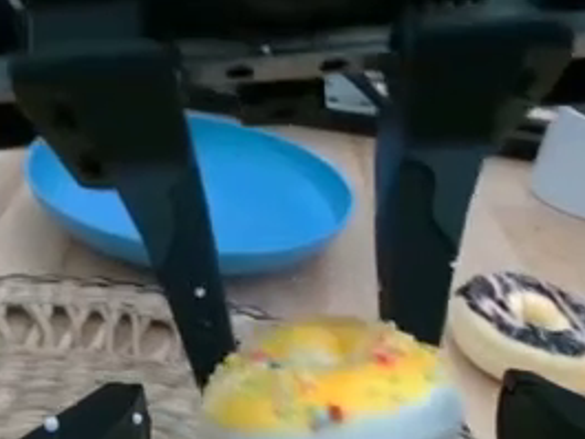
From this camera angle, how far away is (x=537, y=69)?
0.454 feet

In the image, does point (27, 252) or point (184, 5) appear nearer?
point (184, 5)

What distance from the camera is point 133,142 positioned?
0.13 meters

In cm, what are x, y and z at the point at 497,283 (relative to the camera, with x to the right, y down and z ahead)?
(10.6, 3.4, 37.7)

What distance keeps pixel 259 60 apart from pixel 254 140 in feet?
1.18

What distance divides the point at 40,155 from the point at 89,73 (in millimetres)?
321

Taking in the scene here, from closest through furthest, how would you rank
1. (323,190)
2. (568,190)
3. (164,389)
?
(164,389)
(323,190)
(568,190)

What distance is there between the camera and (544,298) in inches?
14.60

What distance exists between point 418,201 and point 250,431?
0.06 meters

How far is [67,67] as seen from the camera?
0.13 metres

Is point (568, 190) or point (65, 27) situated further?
point (568, 190)

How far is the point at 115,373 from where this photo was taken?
29.4cm

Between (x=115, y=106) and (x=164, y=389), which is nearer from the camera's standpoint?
(x=115, y=106)

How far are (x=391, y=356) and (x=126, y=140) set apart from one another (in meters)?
0.06

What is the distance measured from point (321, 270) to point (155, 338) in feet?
0.41

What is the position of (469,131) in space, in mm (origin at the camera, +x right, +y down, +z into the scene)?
(33, -17, 139)

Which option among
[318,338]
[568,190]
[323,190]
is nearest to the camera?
[318,338]

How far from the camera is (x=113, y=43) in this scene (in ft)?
0.43

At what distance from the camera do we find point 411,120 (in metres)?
0.14

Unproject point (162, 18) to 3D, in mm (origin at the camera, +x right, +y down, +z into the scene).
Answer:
(-27, -41, 148)

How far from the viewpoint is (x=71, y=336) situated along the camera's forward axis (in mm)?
310

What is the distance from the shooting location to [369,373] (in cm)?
10.3
